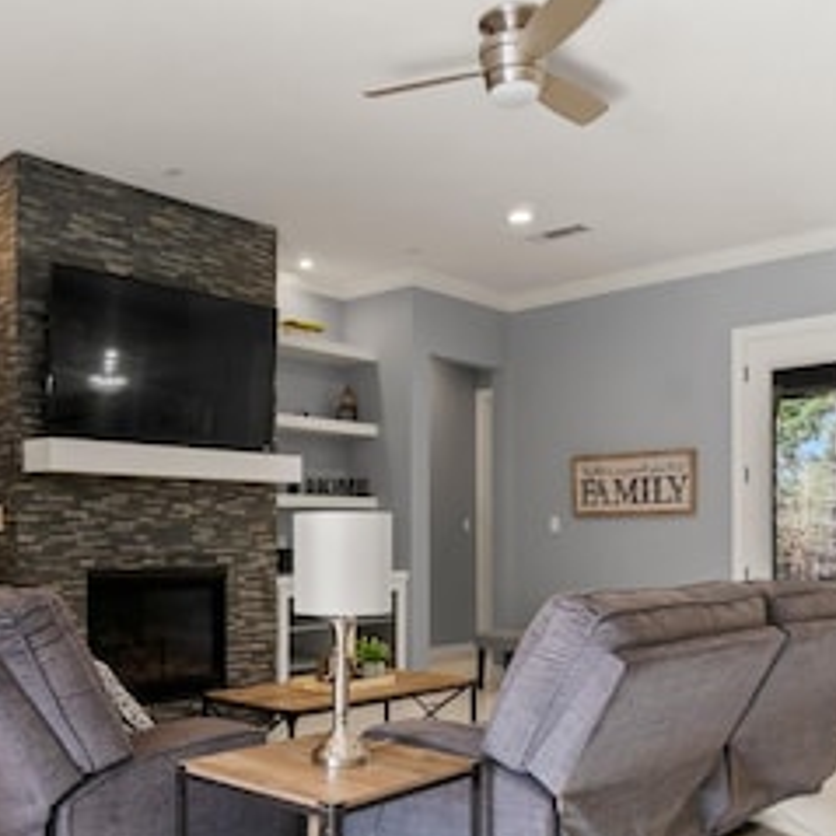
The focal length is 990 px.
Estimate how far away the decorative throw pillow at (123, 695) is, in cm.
281.4
